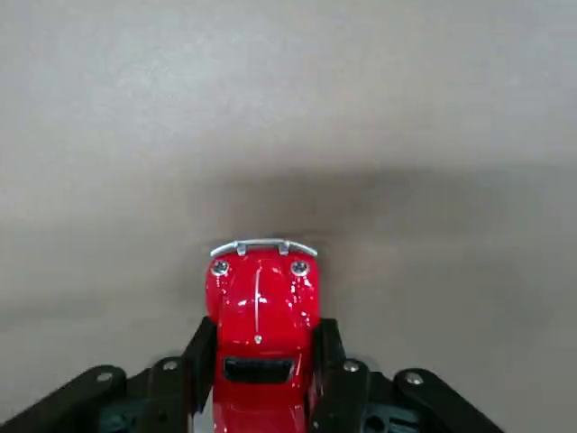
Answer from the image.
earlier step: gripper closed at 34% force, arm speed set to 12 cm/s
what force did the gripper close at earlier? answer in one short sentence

the gripper closed at 34% force.

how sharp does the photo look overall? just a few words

a bit soft and grainy

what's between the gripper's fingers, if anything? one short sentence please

the gripper has a toy car between its fingers.

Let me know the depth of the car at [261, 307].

Around 129mm.

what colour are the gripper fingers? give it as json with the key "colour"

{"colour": "black"}

